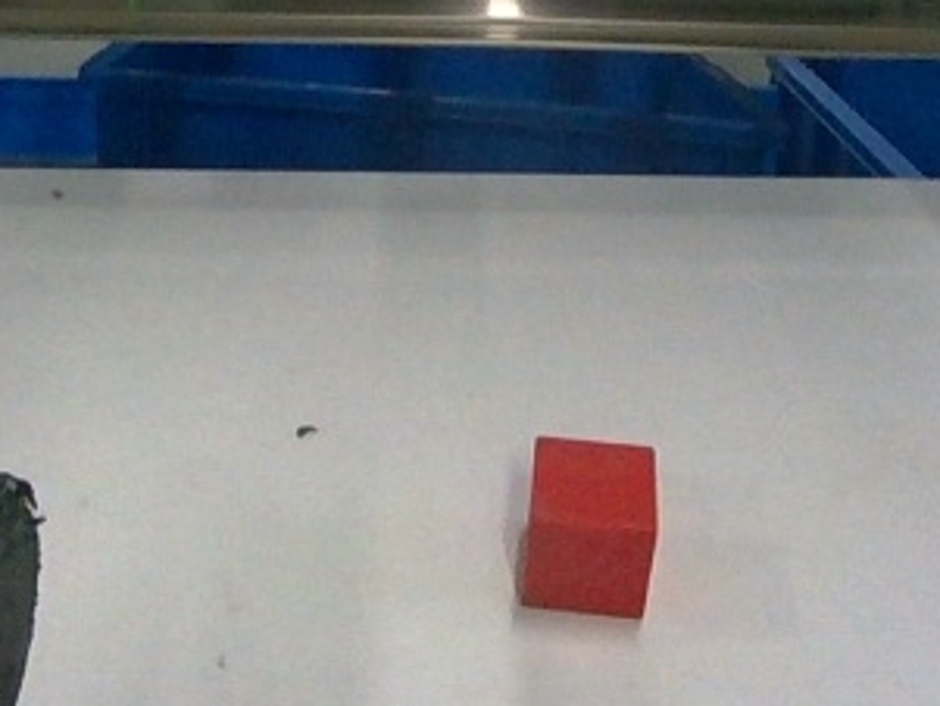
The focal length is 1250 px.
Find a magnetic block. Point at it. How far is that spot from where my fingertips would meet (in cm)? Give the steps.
Where the fingertips would meet: at (557, 529), depth ≈ 10.1 cm
Magnetic block: at (591, 523), depth ≈ 32.9 cm
Forward = object depth − fingertip depth = 32.9 − 10.1 = 22.8 cm
Right of the fingertips ≈ 2.9 cm
Down from the fingertips ≈ 5.0 cm
Total distance = √(forward² + right² + down²) = √(22.8² + 2.9² + 5.0²) = 23.5 cm
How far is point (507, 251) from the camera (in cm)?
51.5
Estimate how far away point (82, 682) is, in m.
0.324
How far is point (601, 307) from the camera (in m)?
0.483
